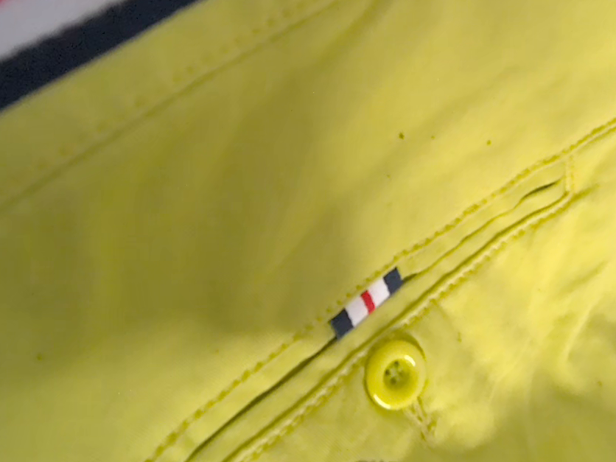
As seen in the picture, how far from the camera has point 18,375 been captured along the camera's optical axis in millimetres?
82

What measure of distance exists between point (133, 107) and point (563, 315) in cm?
11.8

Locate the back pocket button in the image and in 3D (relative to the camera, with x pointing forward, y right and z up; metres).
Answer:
[396,376], at (0.111, 0.020, -0.031)

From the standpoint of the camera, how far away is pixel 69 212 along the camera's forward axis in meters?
0.079

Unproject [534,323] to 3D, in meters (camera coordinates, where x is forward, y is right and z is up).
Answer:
(0.126, 0.061, -0.023)

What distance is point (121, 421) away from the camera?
0.091m

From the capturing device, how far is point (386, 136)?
95mm

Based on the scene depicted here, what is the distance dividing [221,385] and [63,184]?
0.044 metres

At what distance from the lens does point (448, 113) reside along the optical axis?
0.097m

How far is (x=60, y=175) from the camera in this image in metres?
0.076

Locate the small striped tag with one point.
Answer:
(366, 302)

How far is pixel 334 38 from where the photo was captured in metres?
0.085

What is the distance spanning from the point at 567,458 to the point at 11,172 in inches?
5.65

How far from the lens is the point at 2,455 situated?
0.085 m

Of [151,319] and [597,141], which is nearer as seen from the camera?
[151,319]

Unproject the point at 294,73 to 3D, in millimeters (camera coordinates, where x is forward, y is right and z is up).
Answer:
(85, -2, 25)

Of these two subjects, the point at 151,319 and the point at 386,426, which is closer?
the point at 151,319

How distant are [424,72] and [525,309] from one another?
0.066 metres
